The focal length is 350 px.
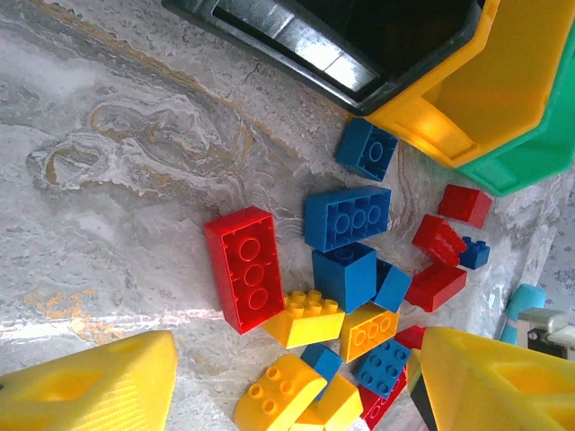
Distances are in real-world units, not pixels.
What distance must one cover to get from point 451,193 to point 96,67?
12.27 inches

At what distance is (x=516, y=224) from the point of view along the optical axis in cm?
51.1

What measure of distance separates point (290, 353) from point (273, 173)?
0.14 meters

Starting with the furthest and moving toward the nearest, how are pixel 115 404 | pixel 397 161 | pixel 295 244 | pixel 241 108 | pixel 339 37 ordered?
pixel 397 161 > pixel 295 244 > pixel 241 108 > pixel 339 37 > pixel 115 404

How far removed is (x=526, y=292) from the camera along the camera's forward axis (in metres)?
0.57

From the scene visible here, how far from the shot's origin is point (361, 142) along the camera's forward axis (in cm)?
22.2

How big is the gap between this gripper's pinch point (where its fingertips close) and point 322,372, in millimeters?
197

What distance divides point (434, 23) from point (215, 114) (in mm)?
116

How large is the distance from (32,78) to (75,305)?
0.10m

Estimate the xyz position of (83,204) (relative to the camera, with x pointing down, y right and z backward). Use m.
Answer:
(-0.005, -0.090, -0.150)

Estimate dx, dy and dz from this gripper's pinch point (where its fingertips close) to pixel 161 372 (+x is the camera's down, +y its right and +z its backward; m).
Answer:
(0.003, -0.033, 0.008)

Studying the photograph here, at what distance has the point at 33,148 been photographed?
0.441 feet

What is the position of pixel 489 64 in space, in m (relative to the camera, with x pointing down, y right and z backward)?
(-0.117, 0.152, -0.268)

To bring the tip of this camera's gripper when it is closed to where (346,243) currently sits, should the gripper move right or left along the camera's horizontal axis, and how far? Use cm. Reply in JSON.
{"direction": "right", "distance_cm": 3.5}

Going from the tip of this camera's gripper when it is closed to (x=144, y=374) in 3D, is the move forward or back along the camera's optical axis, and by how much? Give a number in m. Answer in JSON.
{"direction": "back", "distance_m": 0.017}

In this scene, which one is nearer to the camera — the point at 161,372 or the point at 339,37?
the point at 161,372

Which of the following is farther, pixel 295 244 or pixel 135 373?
pixel 295 244

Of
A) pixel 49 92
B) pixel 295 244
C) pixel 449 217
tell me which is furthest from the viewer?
pixel 449 217

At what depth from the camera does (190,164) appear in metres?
0.18

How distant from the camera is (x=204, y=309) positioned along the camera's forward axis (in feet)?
0.67

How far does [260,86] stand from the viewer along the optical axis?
189 millimetres

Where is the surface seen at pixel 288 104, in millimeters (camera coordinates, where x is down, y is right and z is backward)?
(-65, -2, -204)

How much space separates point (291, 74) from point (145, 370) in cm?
13.9

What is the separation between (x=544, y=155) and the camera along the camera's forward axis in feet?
1.10

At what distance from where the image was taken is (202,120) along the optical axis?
0.17m

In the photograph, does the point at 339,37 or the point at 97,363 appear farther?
the point at 339,37

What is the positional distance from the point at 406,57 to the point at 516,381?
157mm
